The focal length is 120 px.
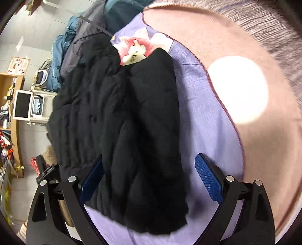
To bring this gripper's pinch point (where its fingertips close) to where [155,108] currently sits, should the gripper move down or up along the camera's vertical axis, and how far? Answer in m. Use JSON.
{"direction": "up", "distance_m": 0.051}

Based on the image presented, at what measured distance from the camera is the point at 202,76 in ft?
0.377

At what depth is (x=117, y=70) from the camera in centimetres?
11.5

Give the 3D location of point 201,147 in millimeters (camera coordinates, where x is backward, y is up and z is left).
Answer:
(-120, -27, -56)

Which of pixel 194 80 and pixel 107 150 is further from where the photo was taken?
pixel 194 80

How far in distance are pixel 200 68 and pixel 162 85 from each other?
54mm

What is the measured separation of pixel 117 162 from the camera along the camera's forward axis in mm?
89

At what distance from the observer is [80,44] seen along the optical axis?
0.478 meters

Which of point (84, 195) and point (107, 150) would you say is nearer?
point (84, 195)

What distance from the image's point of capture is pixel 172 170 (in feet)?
0.344

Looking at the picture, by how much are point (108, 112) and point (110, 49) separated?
3.72 inches

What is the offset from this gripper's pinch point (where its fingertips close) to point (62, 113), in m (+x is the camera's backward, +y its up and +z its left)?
(-0.026, 0.053, 0.150)

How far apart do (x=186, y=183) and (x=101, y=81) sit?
152 millimetres

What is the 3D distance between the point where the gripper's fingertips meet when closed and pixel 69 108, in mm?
144

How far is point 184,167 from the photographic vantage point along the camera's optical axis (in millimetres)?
125

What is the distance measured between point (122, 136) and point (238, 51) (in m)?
0.156

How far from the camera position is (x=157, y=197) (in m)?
0.096

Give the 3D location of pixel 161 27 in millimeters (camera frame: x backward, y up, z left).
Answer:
(-153, 170, -19)

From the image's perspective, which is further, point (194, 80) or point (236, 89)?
point (194, 80)

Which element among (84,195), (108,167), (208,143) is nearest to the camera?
(84,195)

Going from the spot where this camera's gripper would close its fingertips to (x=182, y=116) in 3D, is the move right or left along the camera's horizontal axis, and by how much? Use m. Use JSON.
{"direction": "right", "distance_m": 0.036}

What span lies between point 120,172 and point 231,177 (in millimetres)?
89

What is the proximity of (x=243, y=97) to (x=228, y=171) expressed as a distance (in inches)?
3.07

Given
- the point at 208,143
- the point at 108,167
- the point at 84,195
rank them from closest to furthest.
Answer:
the point at 84,195, the point at 108,167, the point at 208,143

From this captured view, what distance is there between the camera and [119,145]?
0.091m

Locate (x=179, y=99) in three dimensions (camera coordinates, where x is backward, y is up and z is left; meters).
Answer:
(-0.133, 0.029, -0.034)

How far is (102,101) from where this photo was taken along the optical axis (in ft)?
0.347
